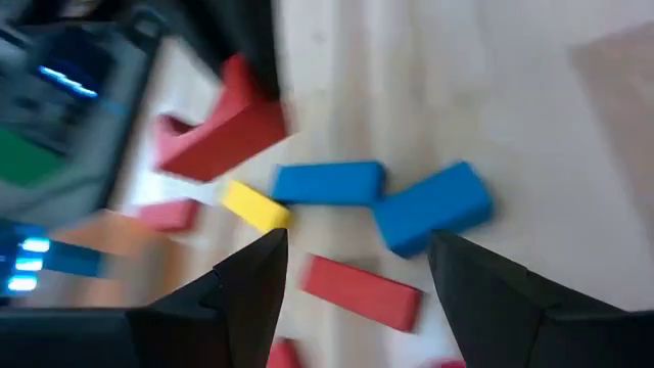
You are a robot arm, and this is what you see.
What's the distance from the claw tips to the small yellow block?
Answer: 17.5 cm
